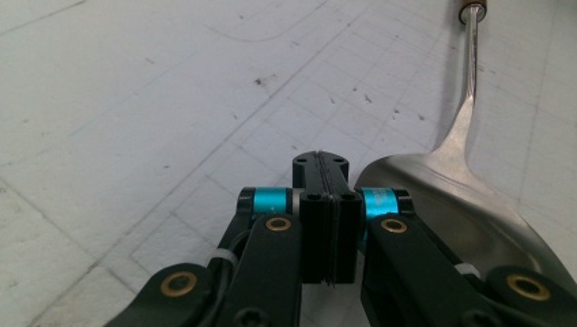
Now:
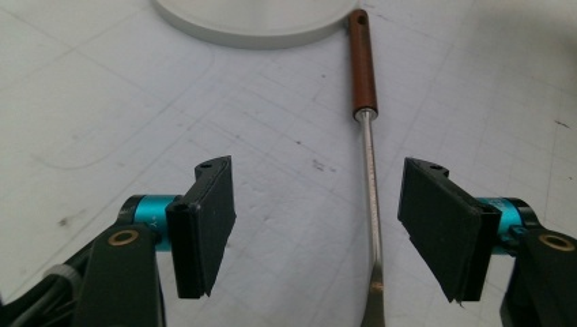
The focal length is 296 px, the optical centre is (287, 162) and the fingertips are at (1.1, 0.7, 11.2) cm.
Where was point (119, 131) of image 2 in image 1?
[283, 18]
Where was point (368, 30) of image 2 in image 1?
out of view
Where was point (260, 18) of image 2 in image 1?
out of view
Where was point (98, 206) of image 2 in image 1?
[287, 73]
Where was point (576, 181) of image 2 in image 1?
out of view
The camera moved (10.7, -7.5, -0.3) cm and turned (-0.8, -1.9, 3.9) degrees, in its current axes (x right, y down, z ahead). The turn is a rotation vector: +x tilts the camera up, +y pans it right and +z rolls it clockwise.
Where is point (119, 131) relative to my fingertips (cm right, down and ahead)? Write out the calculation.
Match in image 1: (283, 18)
Lens distortion: small
With the camera's turn undone = (283, 18) rotated by (0.8, 1.9, -3.9) degrees = (283, 13)
Shift in x = 283 - 119 = 164 px
Pixels from centre = 283 - 287 = -4 px
Depth = (focal length * move right - pixels from centre * move ahead) / shift = (296 * 10.7 - (-4) * (-0.3)) / 164 = (3167.2 - 1.2) / 164 = 3166 / 164 = 19.3 cm
Right of the camera = (x - centre x) * depth / focal length = (119 - 287) * 19.3 / 296 = -11.0 cm
Down from the camera = (y - centre y) * depth / focal length = (131 - 162) * 19.3 / 296 = -2.0 cm
Offset = (right, down, depth) - fingertips = (-11.0, -2.0, 19.3) - (1.1, 0.7, 11.2) = (-12.1, -2.7, 8.1) cm
Between the fingers? no
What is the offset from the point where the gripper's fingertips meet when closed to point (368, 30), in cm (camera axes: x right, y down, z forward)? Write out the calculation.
Match in image 1: out of view, so can't triangulate
Estimated depth ≈ 24.8 cm
Right of the camera = (x - centre x) * depth / focal length = (368 - 287) * 24.8 / 296 = 6.8 cm
Down from the camera = (y - centre y) * depth / focal length = (30 - 162) * 24.8 / 296 = -11.1 cm
Offset = (right, down, depth) - fingertips = (6.8, -11.1, 24.8) - (1.1, 0.7, 11.2) = (5.7, -11.8, 13.6) cm
Between the fingers? no
